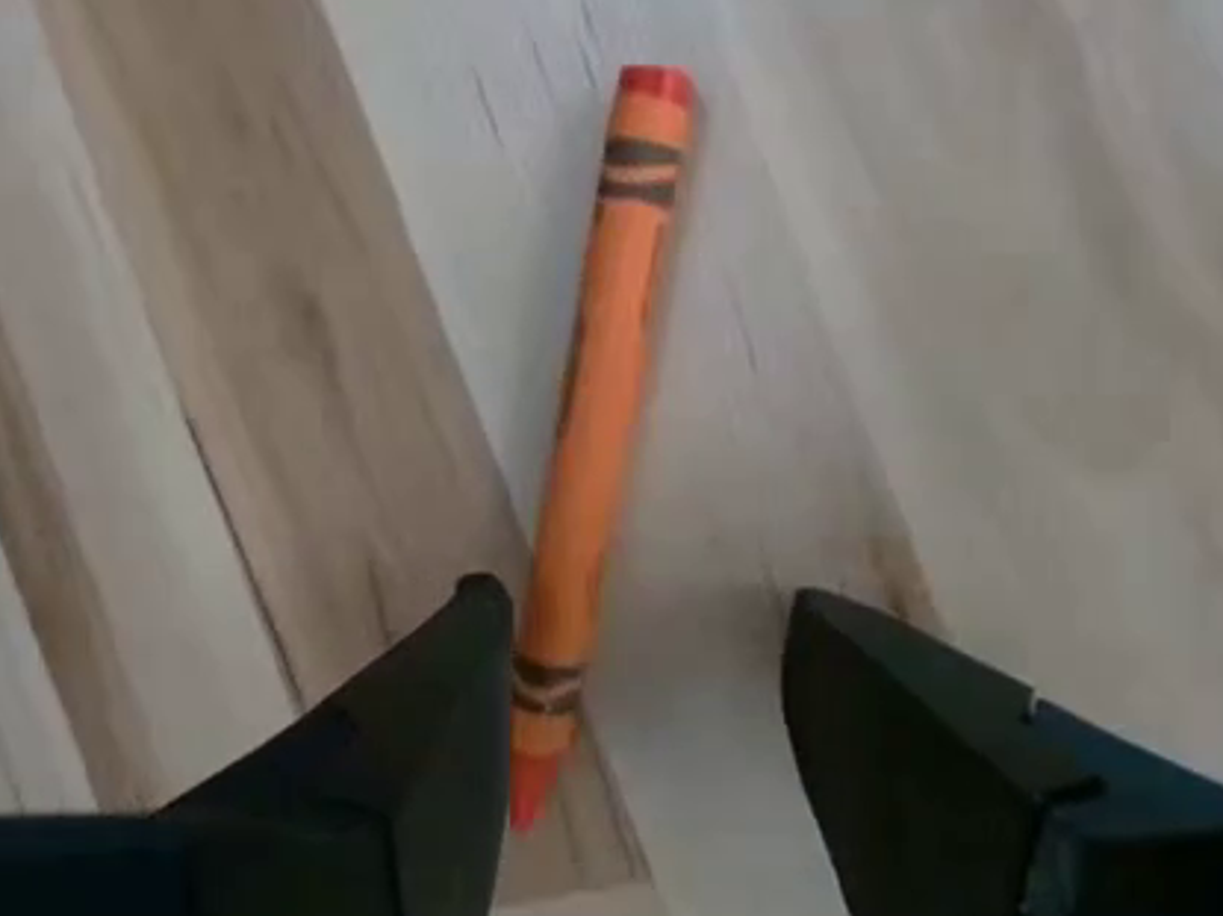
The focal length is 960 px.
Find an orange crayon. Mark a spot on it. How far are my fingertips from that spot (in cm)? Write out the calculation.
Where the fingertips would meet: at (668, 615), depth ≈ 10.9 cm
Orange crayon: at (593, 425), depth ≈ 10.7 cm
Ahead = object depth − fingertip depth = 10.7 − 10.9 = -0.2 cm
Right of the fingertips ≈ -0.8 cm
Down from the fingertips ≈ -2.2 cm
Straight-line distance = √(ahead² + right² + down²) = √((-0.2)² + (-0.8)² + (-2.2)²) = 2.3 cm
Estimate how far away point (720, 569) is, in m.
0.111
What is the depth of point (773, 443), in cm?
10.7
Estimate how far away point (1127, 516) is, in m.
0.096
